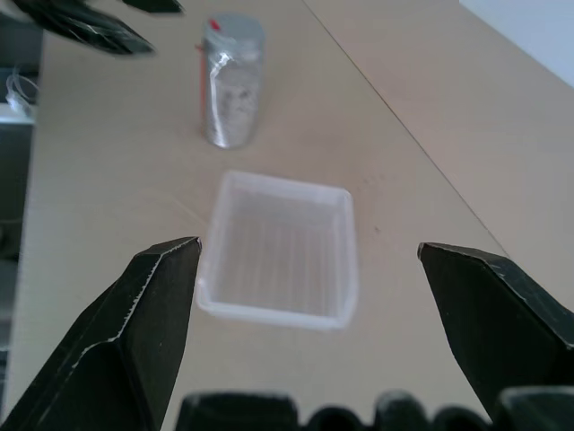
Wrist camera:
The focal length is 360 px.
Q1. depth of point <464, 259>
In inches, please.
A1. 3.2 inches

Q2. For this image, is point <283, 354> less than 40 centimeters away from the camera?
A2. yes

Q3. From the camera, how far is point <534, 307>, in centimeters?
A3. 6.3 centimeters

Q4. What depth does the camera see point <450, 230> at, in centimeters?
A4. 34.9 centimeters

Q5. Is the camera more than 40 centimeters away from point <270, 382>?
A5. no

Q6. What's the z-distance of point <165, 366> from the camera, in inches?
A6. 2.9 inches

